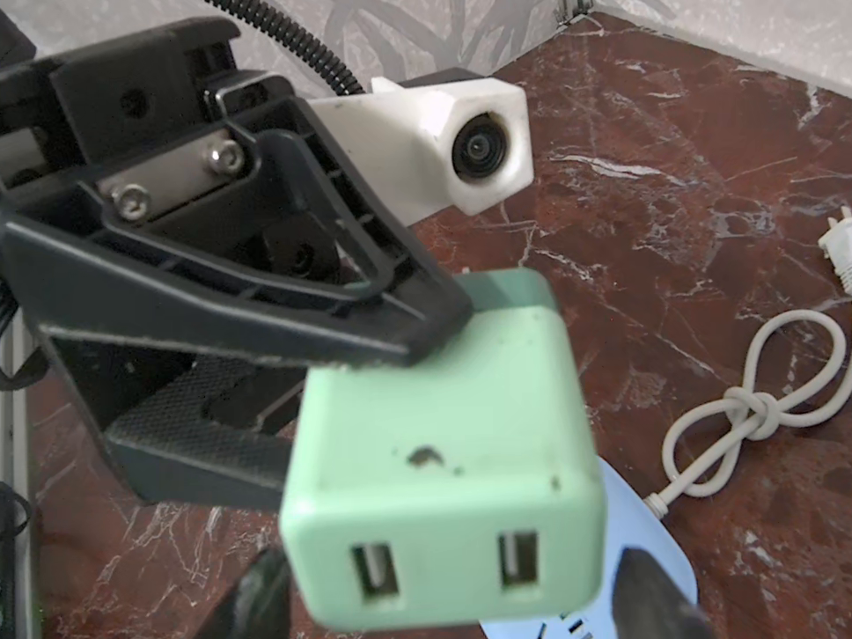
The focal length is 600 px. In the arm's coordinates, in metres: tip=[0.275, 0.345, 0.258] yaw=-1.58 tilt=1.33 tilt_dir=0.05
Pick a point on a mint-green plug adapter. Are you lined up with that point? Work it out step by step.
Mint-green plug adapter: at (444, 503)
Where the gripper would land if it went straight down: (437, 575)
Error right in the image ≈ 0.009 m
Error up in the image ≈ -0.004 m
Image right, in the arm's axes = (cos(yaw), sin(yaw)) = (cos(-1.58), sin(-1.58)) = (-0.009, -1.000)
Image up, in the arm's axes = (-sin(yaw), cos(yaw)) = (1.000, -0.009)
Move = error right · image right + error up · image up = 0.009 · (-0.009, -1.000) + (-0.004) · (1.000, -0.009) = (-0.004, -0.009) m
Goal = tip + move = (0.275, 0.345) + (-0.004, -0.009) = (0.271, 0.336) m
Distance to move = √((-0.004)² + (-0.009)²) = 0.010 m
Lined up (within 0.02 m)? 0.010 < 0.02, so yes
